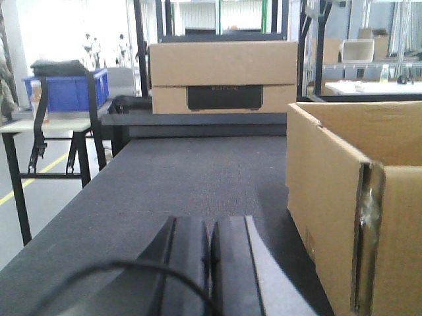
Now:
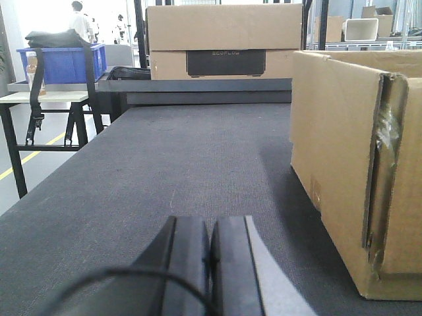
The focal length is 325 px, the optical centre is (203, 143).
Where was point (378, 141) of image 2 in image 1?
[361, 219]
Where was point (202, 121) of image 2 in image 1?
[202, 156]
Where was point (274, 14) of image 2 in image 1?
[271, 52]
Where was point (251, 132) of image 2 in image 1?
[249, 169]
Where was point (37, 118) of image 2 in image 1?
[40, 146]
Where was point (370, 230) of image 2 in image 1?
[358, 296]
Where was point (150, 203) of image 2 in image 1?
hidden
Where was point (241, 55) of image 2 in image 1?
[239, 90]
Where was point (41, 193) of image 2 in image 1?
[46, 240]
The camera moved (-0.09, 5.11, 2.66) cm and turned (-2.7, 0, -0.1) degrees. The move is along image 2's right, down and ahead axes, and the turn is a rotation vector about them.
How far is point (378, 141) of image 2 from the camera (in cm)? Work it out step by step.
In image 1: (361, 219)
Lens distortion: small
With the camera's turn undone = (361, 219) rotated by (2.7, 0, 0.1) degrees = (359, 203)
Disparity in y = 203 - 141 = 62 px
Pixels from centre = 203 - 143 = 60 px
Depth = (focal length * move down - pixels from centre * move ahead) / disparity = (325 * 5.11 - 60 * 2.66) / 62 = (1660.75 - 159.6) / 62 = 1501.15 / 62 = 24.2 cm
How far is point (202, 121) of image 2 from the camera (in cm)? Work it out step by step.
In image 1: (202, 156)
Lens distortion: small
With the camera's turn undone = (202, 156) rotated by (2.7, 0, 0.1) degrees = (202, 141)
Disparity in y = 141 - 121 = 20 px
Pixels from centre = 141 - 143 = -2 px
Depth = (focal length * move down - pixels from centre * move ahead) / disparity = (325 * 5.11 - (-2) * 2.66) / 20 = (1660.75 - (-5.32)) / 20 = 1666.07 / 20 = 83.3 cm
